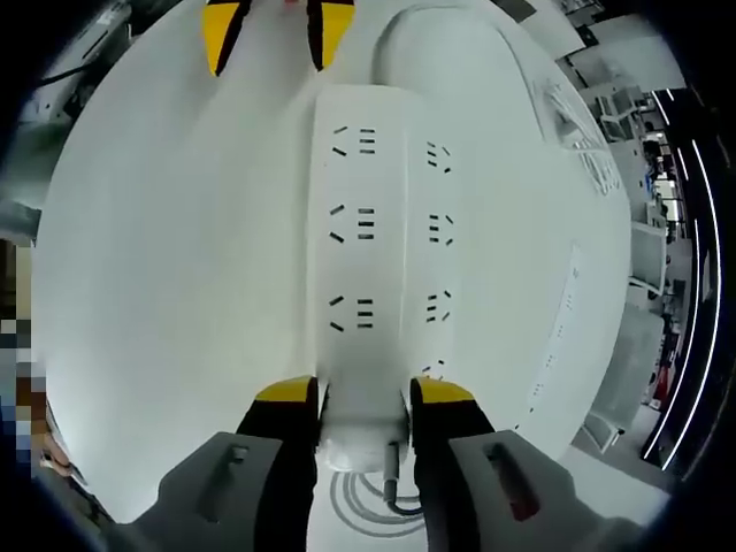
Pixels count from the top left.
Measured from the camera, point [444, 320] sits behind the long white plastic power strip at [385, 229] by 2.6 cm.
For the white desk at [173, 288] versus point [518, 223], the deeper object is point [518, 223].
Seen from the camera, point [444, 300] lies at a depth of 14.4 cm.
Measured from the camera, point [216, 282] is 12.6 cm away.
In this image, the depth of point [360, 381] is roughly 10.8 cm.
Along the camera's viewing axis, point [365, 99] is 11.2 cm out.
